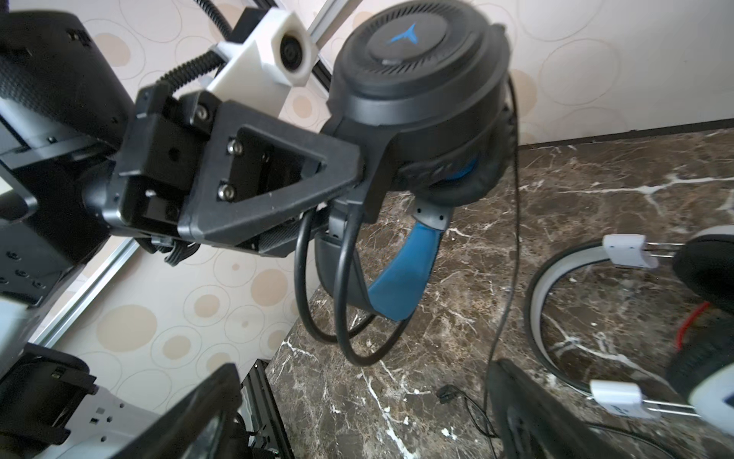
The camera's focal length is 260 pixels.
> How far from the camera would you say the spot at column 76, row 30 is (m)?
roughly 0.126 m
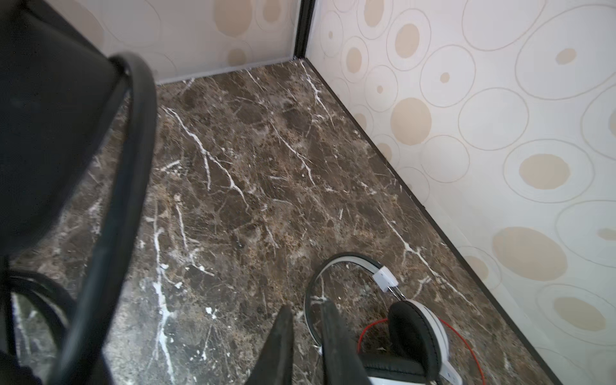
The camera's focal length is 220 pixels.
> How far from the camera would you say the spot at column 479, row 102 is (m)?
roughly 0.391 m
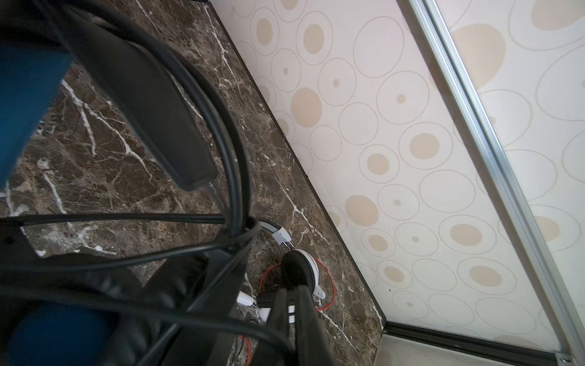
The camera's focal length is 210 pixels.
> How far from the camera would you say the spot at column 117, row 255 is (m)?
roughly 0.323 m
